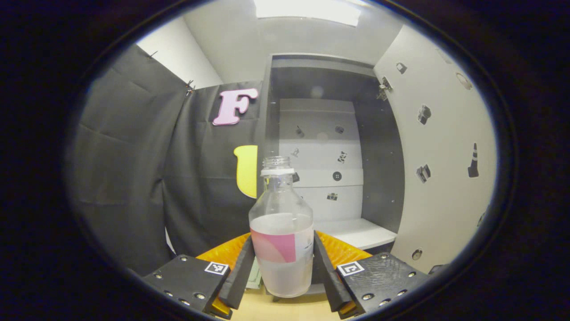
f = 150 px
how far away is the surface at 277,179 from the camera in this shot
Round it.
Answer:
Approx. 12 cm.
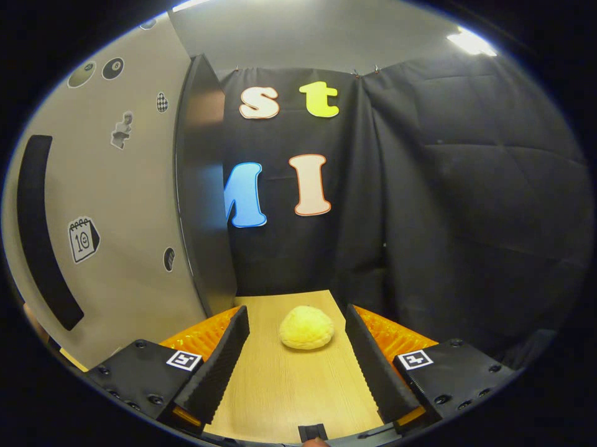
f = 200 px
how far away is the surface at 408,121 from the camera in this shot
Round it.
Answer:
Approx. 65 cm.
